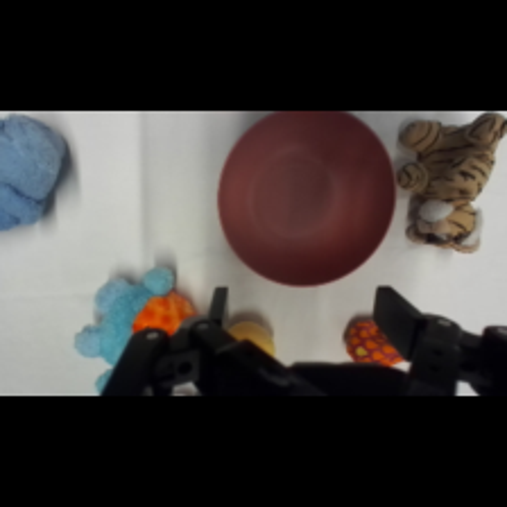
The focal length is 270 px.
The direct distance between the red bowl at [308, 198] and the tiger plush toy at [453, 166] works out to 14.0cm.
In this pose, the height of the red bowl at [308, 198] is 5.4cm.
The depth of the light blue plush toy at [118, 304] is 31.5cm.
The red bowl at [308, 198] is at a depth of 32.4cm.
